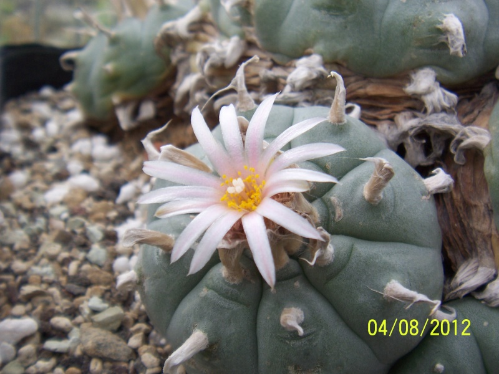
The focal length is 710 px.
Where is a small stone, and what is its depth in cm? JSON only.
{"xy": [105, 345], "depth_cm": 10.4}
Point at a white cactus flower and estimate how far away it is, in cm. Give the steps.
Position in the image: (239, 186)
Opposite edges: (157, 216), (337, 145)
Size in pixels = sqrt((337 - 157)^2 + (216 - 145)^2) = 193 px
Physical size ≈ 2.2 cm
Distance from the camera = focal length * physical size / size in pixels = 710 * 2.2 / 193 = 8.1 cm
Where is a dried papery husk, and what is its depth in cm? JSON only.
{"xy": [148, 239], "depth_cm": 8.4}
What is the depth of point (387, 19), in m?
0.097
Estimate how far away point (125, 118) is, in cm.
13.9
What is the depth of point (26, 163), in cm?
14.7
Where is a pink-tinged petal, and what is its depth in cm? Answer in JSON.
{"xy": [179, 194], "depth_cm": 8.1}
